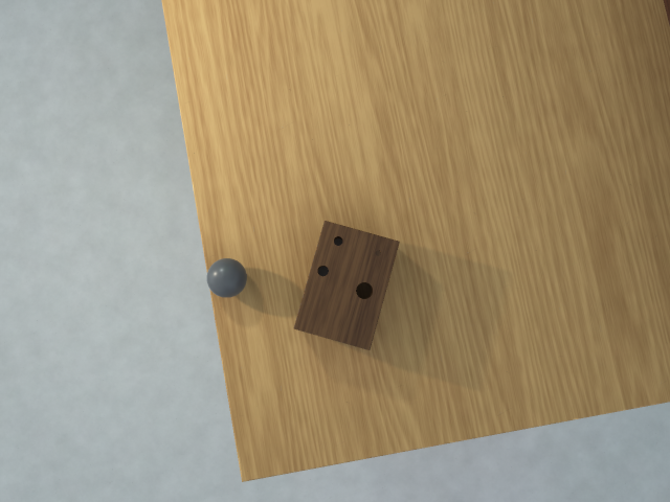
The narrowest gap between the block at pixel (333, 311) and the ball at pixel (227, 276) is 8 centimeters.
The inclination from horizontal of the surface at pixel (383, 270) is 0 deg.
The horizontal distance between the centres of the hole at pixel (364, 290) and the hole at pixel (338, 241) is 7 centimeters.
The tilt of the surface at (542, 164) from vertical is 90 deg.
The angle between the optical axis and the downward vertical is 4 deg.
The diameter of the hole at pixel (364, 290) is 2 centimeters.
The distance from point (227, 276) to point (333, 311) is 15 centimeters.
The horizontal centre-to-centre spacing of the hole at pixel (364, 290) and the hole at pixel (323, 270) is 6 centimeters.
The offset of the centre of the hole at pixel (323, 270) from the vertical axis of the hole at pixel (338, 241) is 4 centimeters.
